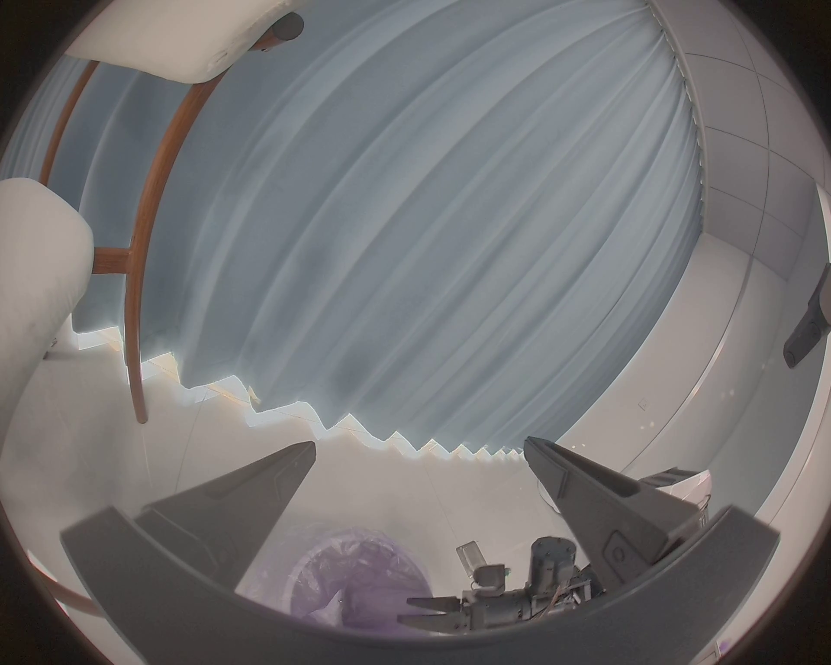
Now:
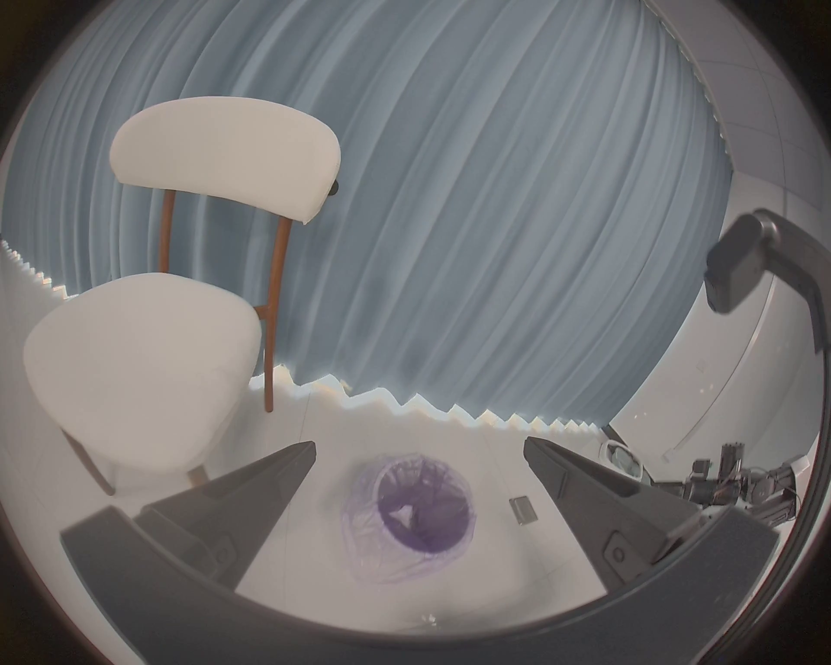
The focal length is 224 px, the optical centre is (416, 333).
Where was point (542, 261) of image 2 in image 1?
[533, 273]
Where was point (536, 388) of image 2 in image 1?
[489, 416]
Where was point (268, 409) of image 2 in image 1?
[140, 419]
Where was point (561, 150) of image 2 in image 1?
[576, 157]
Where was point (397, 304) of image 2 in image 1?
[342, 289]
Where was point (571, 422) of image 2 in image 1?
[513, 451]
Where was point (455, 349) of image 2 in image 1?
[406, 363]
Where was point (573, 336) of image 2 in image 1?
[539, 364]
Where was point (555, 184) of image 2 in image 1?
[564, 190]
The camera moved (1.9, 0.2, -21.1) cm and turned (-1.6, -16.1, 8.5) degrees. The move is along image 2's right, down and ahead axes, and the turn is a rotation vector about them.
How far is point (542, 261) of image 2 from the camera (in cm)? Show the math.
Match in image 1: (533, 273)
Lens distortion: too large to triangulate
Estimated depth ≈ 66.8 cm
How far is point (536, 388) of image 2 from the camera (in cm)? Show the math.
Match in image 1: (489, 416)
Lens distortion: too large to triangulate
Estimated depth ≈ 101.7 cm
